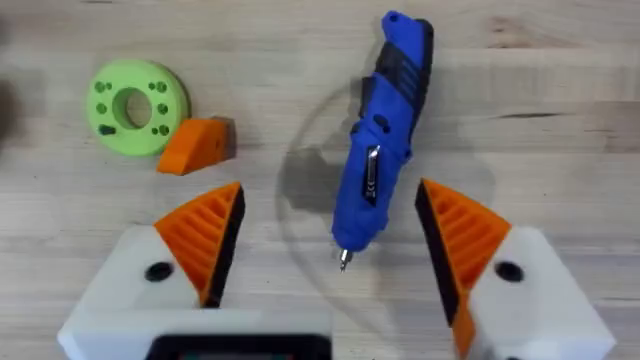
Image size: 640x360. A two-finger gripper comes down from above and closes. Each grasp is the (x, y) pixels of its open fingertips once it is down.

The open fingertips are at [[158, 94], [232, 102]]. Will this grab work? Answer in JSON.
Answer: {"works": false, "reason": "misses"}

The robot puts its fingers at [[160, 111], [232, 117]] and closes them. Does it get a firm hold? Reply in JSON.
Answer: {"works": false, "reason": "slips"}

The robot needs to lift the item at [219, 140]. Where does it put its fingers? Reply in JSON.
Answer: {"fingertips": [[191, 105], [193, 190]]}

